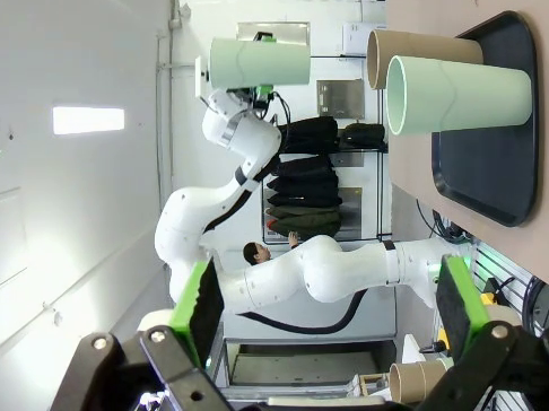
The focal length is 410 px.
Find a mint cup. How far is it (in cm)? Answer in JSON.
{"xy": [435, 95], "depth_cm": 39.8}
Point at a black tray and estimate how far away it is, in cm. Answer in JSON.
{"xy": [482, 167], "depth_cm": 55.5}
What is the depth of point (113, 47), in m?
3.142
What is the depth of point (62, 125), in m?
2.365
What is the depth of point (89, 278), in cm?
251.0
